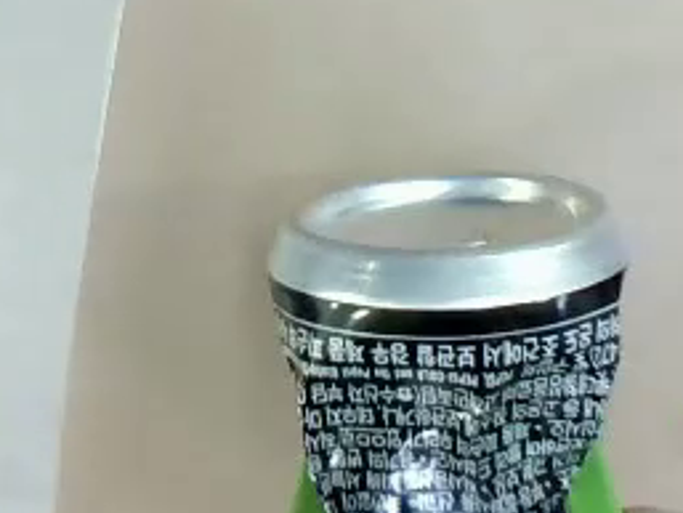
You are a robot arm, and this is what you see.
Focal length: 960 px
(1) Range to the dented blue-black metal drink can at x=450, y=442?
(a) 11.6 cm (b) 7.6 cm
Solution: a
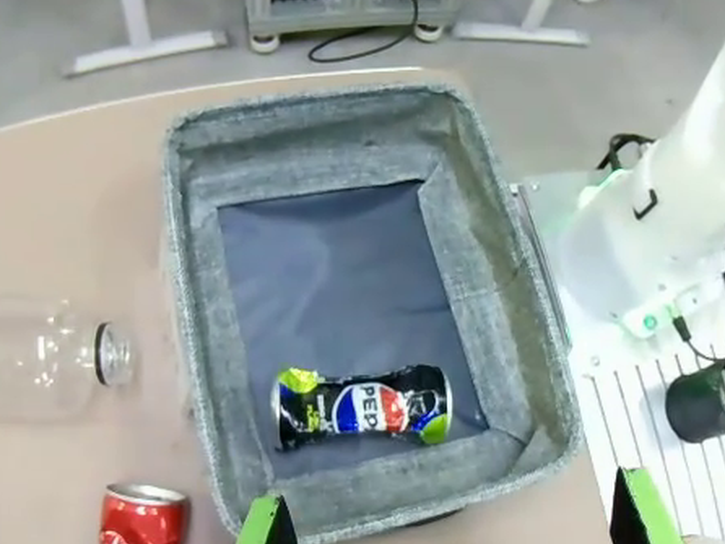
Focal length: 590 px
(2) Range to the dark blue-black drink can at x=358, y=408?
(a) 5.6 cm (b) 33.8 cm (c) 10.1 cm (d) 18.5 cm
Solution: b
